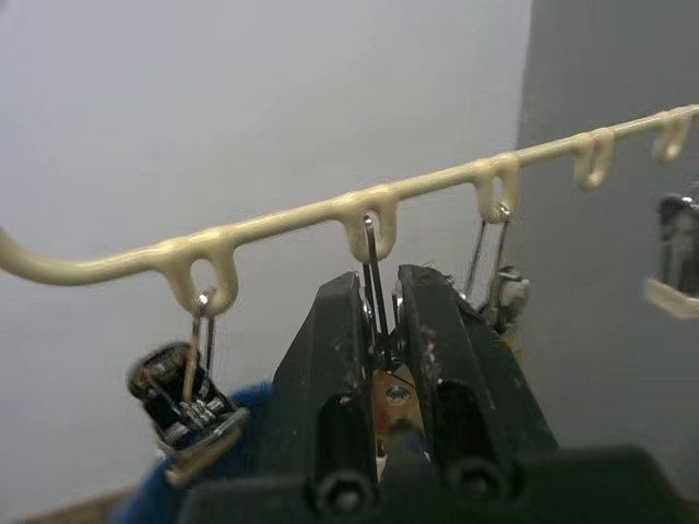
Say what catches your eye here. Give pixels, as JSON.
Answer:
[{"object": "clip", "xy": [377, 317]}]

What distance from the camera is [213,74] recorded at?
0.695m

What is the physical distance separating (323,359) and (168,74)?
73.2 cm

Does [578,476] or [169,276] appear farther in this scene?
[169,276]

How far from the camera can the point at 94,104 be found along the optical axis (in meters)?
0.646

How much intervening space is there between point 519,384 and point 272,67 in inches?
30.01

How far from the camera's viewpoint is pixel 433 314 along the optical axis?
0.078 metres

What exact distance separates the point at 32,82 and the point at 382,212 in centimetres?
72.9

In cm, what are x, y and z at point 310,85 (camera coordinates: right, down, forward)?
(-7.2, -30.9, 75.6)

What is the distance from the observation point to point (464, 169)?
0.114 metres

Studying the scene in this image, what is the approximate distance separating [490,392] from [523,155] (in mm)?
80

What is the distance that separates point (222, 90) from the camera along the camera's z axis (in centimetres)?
70.7

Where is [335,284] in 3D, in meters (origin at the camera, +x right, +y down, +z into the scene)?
(-0.004, 0.005, 0.102)

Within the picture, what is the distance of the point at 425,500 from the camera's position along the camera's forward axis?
48mm

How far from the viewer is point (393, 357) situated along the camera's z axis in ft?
0.305

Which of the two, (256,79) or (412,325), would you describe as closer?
(412,325)

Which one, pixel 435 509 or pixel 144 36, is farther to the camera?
pixel 144 36

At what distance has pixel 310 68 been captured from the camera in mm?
748
